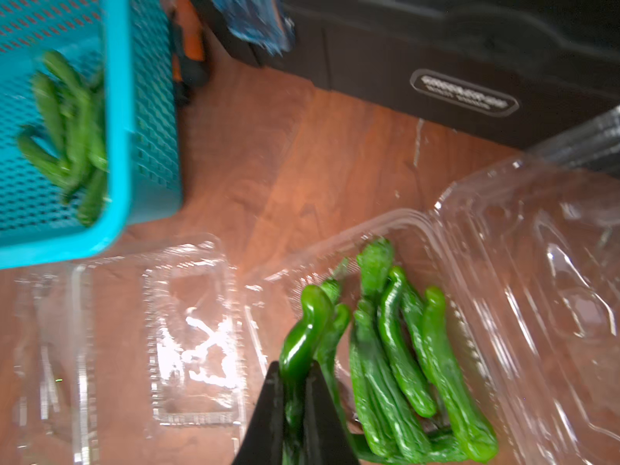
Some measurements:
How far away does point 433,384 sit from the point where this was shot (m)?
It's 0.183 meters away.
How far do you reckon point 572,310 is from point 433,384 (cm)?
The distance is about 11.2 centimeters.
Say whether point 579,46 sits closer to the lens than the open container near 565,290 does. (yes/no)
yes
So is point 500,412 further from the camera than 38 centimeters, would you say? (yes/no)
no
